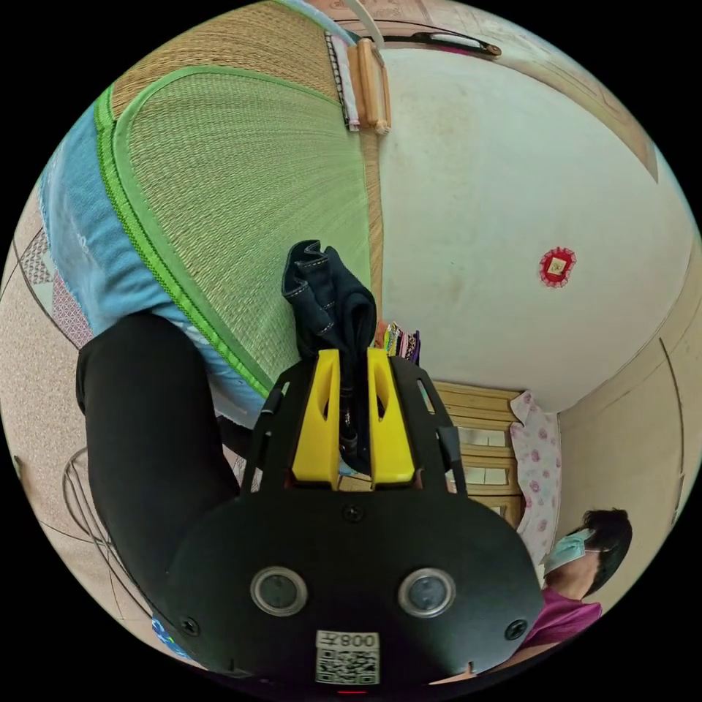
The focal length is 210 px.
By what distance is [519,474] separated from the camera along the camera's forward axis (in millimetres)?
1655

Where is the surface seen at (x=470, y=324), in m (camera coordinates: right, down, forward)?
(1.109, -0.325, 1.764)

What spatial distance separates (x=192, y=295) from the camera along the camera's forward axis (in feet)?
0.700

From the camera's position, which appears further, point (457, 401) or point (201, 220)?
point (457, 401)

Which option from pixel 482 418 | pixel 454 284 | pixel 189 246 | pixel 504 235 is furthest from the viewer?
pixel 482 418

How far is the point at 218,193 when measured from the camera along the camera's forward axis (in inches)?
8.06

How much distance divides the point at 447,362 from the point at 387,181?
1.891 m

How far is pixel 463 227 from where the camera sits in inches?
45.96

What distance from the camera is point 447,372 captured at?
7.794 ft

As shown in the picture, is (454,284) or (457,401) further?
(457,401)

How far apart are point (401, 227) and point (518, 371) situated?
6.864 feet

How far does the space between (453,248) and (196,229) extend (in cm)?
160.3

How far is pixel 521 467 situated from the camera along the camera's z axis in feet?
5.559

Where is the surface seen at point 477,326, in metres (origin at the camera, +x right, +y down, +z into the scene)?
(1.187, -0.306, 1.755)

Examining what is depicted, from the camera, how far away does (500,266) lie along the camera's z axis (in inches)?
50.29

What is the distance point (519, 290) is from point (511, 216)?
63.7 cm

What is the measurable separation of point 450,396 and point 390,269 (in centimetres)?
168.7

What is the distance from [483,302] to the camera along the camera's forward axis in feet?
5.113

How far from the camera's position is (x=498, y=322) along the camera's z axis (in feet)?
5.436

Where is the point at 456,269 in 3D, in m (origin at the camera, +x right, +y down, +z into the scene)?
(0.814, -0.701, 1.427)

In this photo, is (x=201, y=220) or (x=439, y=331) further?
(x=439, y=331)

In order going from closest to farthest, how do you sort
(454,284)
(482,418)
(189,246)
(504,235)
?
(189,246) → (504,235) → (454,284) → (482,418)

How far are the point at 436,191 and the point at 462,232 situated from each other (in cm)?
34.0
